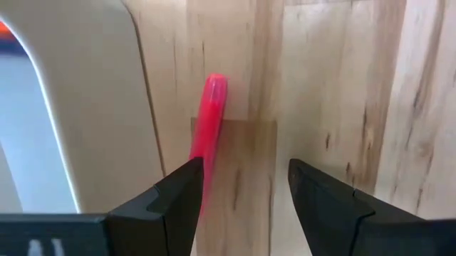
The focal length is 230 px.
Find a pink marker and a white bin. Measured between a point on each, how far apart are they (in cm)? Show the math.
Pink marker: at (211, 107), depth: about 11.0 cm
White bin: at (78, 107), depth: about 7.6 cm
Gap in the image plane: about 4.2 cm
Depth gap = 11.0 - 7.6 = 3.4 cm
Total distance = sqrt(gap in the image plane^2 + depth gap^2) = sqrt(4.2^2 + 3.4^2) = 5.4 cm
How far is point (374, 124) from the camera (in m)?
0.10
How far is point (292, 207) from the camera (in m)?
0.11
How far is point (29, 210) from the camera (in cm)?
16.7
